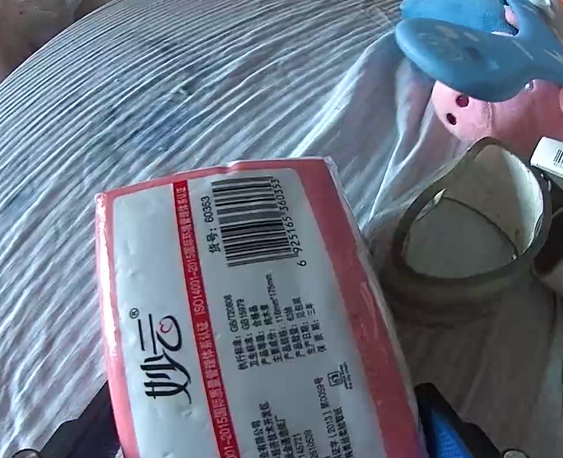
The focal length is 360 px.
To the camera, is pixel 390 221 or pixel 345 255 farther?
pixel 390 221

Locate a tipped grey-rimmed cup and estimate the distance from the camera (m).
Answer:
(466, 235), 0.179 m

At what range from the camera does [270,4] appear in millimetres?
316

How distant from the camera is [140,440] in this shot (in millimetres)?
73

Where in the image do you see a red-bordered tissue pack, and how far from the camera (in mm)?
(250, 352), 88 mm

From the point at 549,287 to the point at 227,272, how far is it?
186mm

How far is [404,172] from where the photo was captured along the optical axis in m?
0.191

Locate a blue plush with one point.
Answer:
(472, 37)

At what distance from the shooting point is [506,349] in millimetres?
145

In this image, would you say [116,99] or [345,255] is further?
[116,99]

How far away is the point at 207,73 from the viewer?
23.8cm

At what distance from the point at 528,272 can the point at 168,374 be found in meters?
0.192

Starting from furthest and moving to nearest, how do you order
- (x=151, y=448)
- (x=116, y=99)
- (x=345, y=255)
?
(x=116, y=99), (x=345, y=255), (x=151, y=448)

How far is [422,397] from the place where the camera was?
0.301 ft

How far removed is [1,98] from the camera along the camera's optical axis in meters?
0.233

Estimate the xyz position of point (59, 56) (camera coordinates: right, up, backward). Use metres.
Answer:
(-0.202, 0.173, -0.263)

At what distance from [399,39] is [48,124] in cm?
22.5

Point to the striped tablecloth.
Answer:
[35,241]

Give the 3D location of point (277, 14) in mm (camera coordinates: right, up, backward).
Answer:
(-1, 208, -302)

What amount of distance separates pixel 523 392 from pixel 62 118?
32.6 centimetres

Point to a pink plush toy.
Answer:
(495,109)

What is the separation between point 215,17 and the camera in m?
0.294
